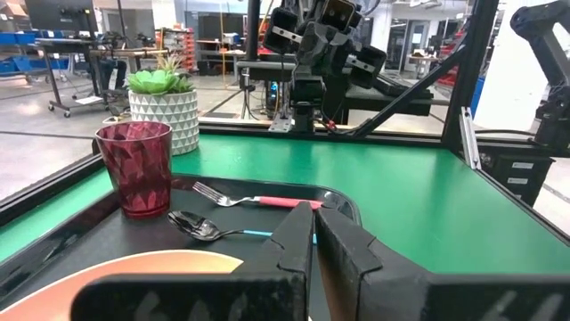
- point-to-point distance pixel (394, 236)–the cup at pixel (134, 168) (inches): 14
